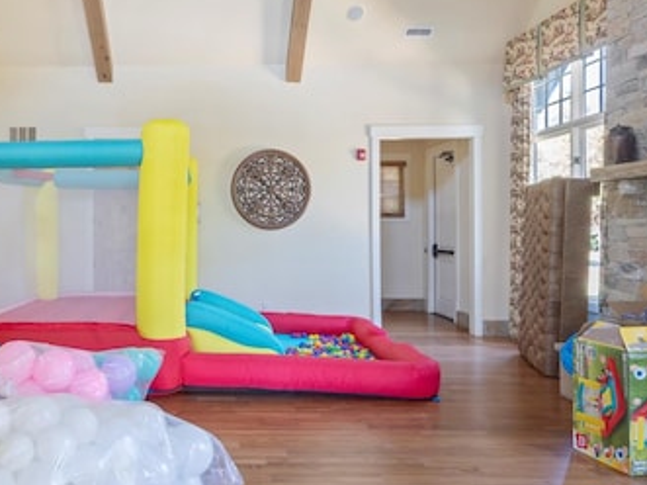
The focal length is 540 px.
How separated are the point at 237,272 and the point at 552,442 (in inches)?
126

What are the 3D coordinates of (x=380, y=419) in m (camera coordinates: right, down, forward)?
(0.28, 0.97, 3.20)

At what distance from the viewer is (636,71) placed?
146 inches

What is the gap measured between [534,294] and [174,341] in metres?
2.79

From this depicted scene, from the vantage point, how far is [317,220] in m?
5.59

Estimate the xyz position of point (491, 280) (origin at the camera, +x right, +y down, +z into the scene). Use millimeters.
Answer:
(1573, 359, 5872)

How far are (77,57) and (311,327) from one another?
3.48 metres

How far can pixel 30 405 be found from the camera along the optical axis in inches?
68.7

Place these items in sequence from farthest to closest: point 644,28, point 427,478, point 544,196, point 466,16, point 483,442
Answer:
point 466,16 → point 544,196 → point 644,28 → point 483,442 → point 427,478

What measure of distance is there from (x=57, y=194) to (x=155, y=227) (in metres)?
1.07

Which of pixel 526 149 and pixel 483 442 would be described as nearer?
pixel 483 442

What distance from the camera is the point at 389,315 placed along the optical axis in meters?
6.82

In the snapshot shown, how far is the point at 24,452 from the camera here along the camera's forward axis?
1604 millimetres

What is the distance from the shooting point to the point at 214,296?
15.2ft

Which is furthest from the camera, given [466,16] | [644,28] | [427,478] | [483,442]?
[466,16]

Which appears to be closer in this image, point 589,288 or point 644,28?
point 644,28

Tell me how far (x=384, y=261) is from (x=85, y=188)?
4.42 m

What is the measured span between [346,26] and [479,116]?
5.36ft

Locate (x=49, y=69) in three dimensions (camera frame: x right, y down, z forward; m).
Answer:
(-2.78, -1.77, 5.00)

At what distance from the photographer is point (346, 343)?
4666 millimetres

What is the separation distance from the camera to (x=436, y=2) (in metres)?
5.13

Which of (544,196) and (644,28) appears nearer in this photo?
(644,28)

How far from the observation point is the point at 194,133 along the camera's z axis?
5311mm
